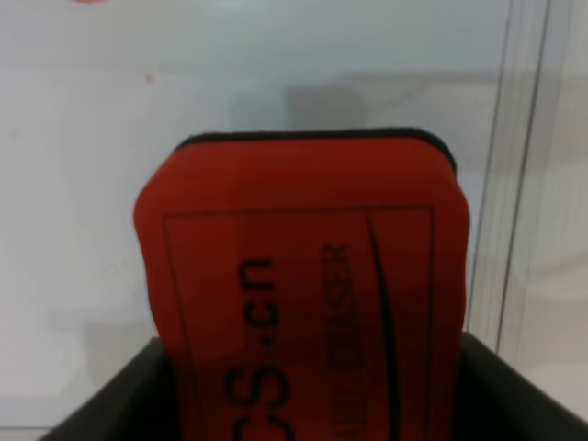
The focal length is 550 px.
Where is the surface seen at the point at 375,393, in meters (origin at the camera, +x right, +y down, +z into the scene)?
(0.016, 0.032, 0.106)

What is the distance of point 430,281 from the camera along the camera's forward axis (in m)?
0.097

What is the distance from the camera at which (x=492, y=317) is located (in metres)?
0.195

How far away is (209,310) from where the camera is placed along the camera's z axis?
10.1 centimetres

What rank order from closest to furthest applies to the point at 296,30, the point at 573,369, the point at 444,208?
the point at 444,208 → the point at 296,30 → the point at 573,369

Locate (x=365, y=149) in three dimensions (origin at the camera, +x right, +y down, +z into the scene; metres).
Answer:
(0.013, -0.013, 0.098)

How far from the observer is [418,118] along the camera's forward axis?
0.576 ft

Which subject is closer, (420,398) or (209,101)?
(420,398)

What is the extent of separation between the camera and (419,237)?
0.094 m

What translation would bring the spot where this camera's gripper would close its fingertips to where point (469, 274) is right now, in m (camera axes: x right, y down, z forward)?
(0.056, -0.013, 0.072)

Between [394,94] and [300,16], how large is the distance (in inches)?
1.46

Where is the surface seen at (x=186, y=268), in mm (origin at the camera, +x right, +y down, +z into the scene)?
(-19, 8, 98)

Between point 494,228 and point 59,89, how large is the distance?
0.475 ft

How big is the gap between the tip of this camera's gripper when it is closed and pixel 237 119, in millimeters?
86

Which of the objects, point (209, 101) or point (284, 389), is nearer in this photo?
point (284, 389)

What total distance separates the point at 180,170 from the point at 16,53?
0.102m

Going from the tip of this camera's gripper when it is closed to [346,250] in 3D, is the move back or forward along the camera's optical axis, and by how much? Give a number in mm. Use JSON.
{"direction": "back", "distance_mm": 24}

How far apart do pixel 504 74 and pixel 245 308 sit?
0.397 ft

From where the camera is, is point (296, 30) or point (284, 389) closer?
point (284, 389)

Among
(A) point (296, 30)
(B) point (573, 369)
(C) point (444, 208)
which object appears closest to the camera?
(C) point (444, 208)

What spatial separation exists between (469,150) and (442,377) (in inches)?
3.76

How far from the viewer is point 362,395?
10.6 centimetres

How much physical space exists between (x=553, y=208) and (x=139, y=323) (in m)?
0.146

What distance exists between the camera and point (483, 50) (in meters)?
0.171

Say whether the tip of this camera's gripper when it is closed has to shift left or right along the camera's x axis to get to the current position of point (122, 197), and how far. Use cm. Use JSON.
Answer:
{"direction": "left", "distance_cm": 5.9}

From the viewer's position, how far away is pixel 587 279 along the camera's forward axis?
197 millimetres

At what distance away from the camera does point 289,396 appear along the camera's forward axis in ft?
0.350
